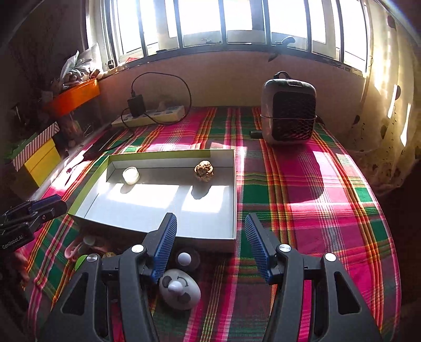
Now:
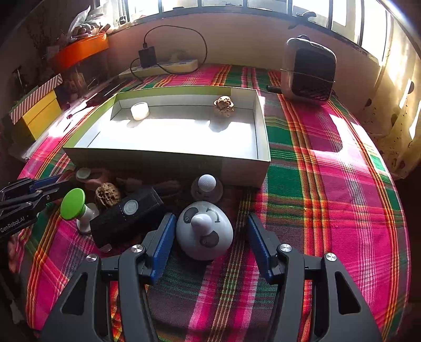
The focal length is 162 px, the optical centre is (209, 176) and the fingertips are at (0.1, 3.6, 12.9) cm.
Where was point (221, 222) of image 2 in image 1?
[190, 286]
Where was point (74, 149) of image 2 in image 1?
[77, 217]
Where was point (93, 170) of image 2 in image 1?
[96, 238]
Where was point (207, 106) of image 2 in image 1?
[191, 167]
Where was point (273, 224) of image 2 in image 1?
[244, 282]
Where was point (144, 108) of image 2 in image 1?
[134, 174]
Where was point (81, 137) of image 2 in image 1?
[82, 202]
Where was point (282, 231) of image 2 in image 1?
[252, 288]
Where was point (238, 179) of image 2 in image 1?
[214, 248]
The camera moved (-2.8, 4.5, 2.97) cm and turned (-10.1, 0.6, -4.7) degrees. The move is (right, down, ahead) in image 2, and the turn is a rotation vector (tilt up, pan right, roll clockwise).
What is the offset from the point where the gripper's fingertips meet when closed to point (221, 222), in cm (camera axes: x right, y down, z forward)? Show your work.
Same point in image 1: (190, 286)
Lens distortion: too large to triangulate
Depth by eye ≈ 10.3 cm
Right of the camera = (x - centre x) · depth / focal length = (221 - 209) · 10.3 / 162 = 0.8 cm
Down from the camera = (y - centre y) · depth / focal length = (222 - 176) · 10.3 / 162 = 2.9 cm
From the fingertips = (right, down, depth) - fingertips = (0.8, 2.9, 10.3) - (0.1, 3.6, 12.9) = (0.7, -0.7, -2.6) cm
Would closing now pinch that exact spot? maybe
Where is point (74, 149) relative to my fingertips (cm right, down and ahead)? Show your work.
Same point in image 1: (77, 217)
Lens distortion: too large to triangulate
Depth by eye ≈ 13.9 cm
Right of the camera ≈ -15.8 cm
Down from the camera ≈ -3.2 cm
From the fingertips = (right, down, depth) - fingertips = (-15.8, -3.2, 13.9) - (0.1, 3.6, 12.9) = (-15.9, -6.8, 1.0) cm
Would closing now pinch that exact spot? no
